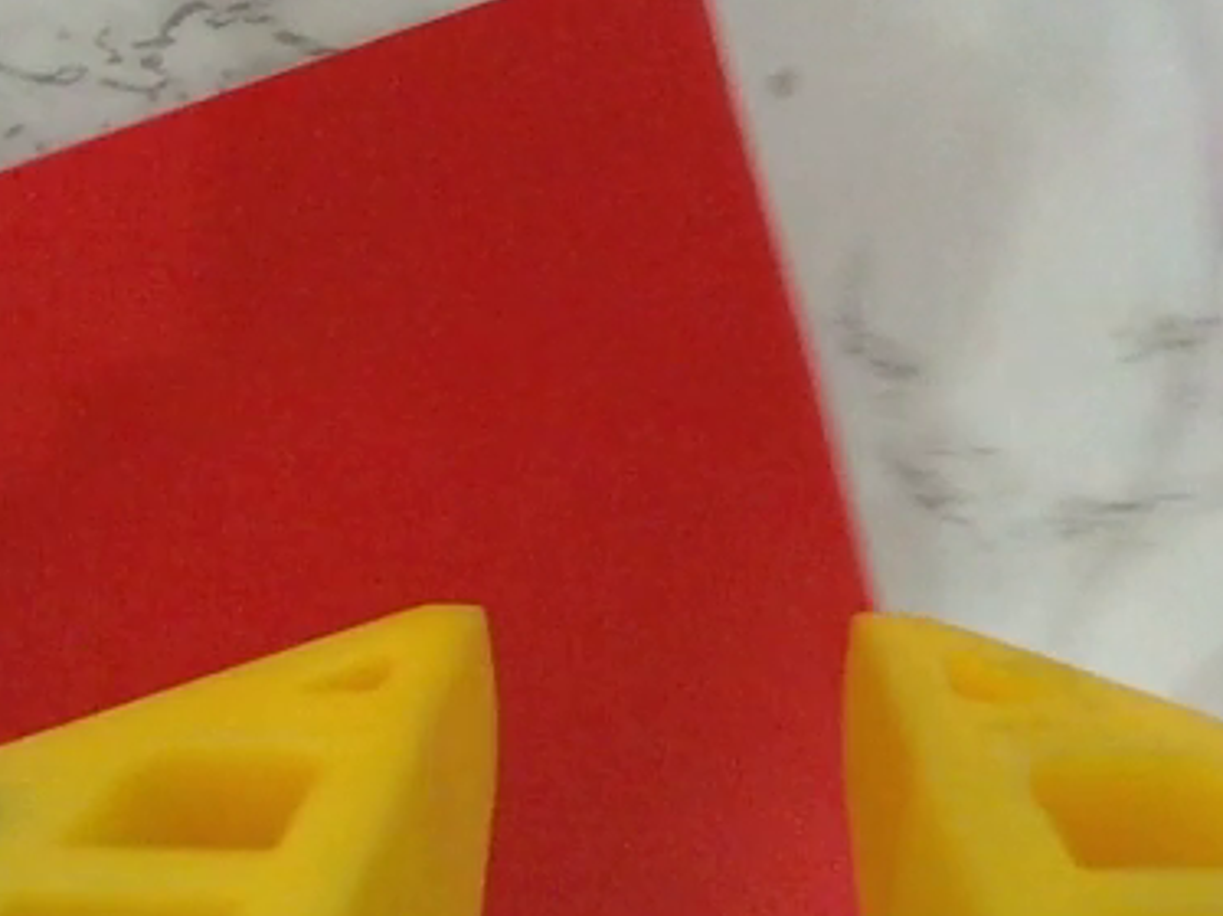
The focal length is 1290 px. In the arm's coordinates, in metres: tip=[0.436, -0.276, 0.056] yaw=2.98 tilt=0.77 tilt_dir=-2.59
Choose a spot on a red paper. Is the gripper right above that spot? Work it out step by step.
Red paper: at (413, 318)
Going straight down, the gripper lands at: (429, 557)
Offset right in the picture ≈ -0.002 m
Offset up in the picture ≈ 0.024 m
Picture right, in the arm's axes = (cos(yaw), sin(yaw)) = (cos(2.98), sin(2.98)) = (-0.987, 0.161)
Picture up, in the arm's axes = (-sin(yaw), cos(yaw)) = (-0.161, -0.987)
Move = offset right · picture right + offset up · picture up = -0.002 · (-0.987, 0.161) + 0.024 · (-0.161, -0.987) = (-0.002, -0.024) m
New position = tip + move = (0.436, -0.276) + (-0.002, -0.024) = (0.434, -0.300) m
Length of the move = √((-0.002)² + (-0.024)²) = 0.024 m
Lined up (within 0.02 m)? 0.024 ≥ 0.02, so no
